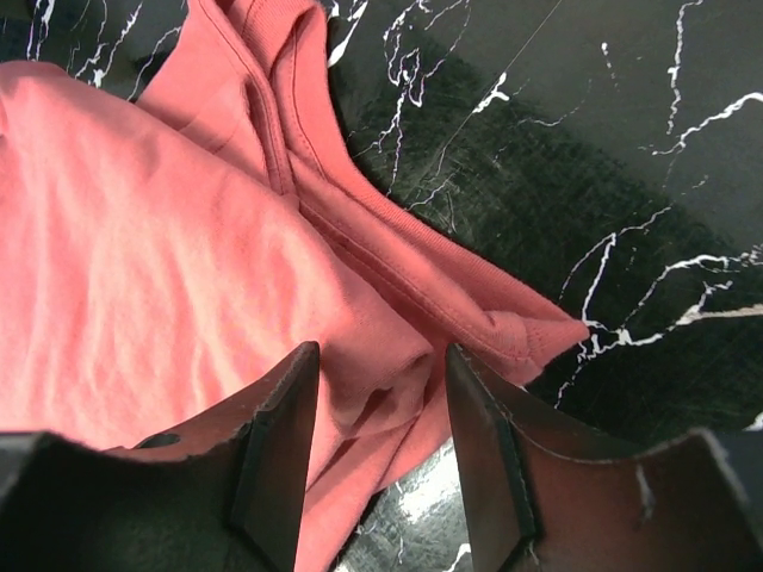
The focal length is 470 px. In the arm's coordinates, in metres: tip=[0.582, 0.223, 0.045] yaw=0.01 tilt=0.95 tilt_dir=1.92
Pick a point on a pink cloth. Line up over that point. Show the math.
Pink cloth: at (197, 229)
Going straight down, the gripper lands at: (380, 351)
Gap right in the image ≈ -0.068 m
Gap up in the image ≈ 0.043 m
Image right, in the arm's axes = (cos(yaw), sin(yaw)) = (cos(0.01), sin(0.01)) = (1.000, 0.010)
Image up, in the arm's axes = (-sin(yaw), cos(yaw)) = (-0.010, 1.000)
Move = gap right × image right + gap up × image up = -0.068 × (1.000, 0.010) + 0.043 × (-0.010, 1.000) = (-0.068, 0.042) m
Goal = tip + move = (0.582, 0.223) + (-0.068, 0.042) = (0.514, 0.265) m
Length of the move = √((-0.068)² + 0.042²) = 0.080 m
Lined up before moving (within 0.02 m)? 0.080 ≥ 0.02, so no
